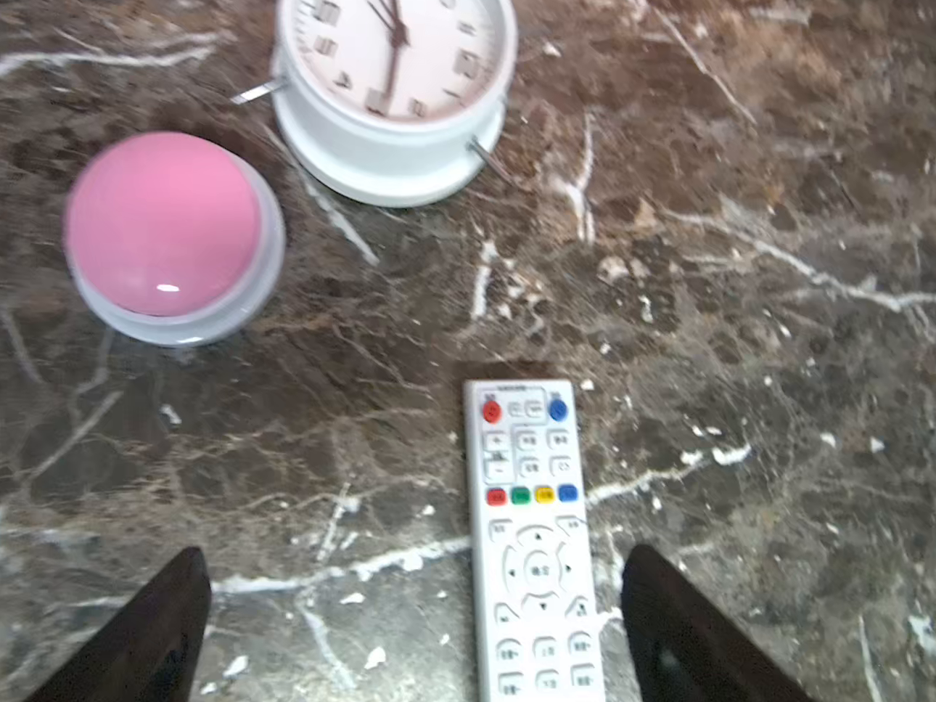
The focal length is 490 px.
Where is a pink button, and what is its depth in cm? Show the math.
Pixel: (162, 223)
Endpoints: (135, 338), (209, 141)
Size in pixels = √((209 - 135)² + (338 - 141)²) = 210 px
True size ≈ 8.1 cm
Depth = focal length · true size / size in pixels = 490 · 8.1 / 210 = 18.9 cm
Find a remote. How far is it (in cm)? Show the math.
Pixel: (538, 566)
Endpoints: (472, 565), (591, 558)
Size in pixels = √((591 - 472)² + (565 - 558)²) = 119 px
True size ≈ 5.1 cm
Depth = focal length · true size / size in pixels = 490 · 5.1 / 119 = 21.0 cm
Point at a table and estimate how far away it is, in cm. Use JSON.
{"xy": [821, 363], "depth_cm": 26.1}
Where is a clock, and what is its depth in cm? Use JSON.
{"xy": [397, 45], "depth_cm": 21.2}
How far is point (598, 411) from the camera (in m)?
0.237
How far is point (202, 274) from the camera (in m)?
0.191
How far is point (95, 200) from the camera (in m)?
0.189
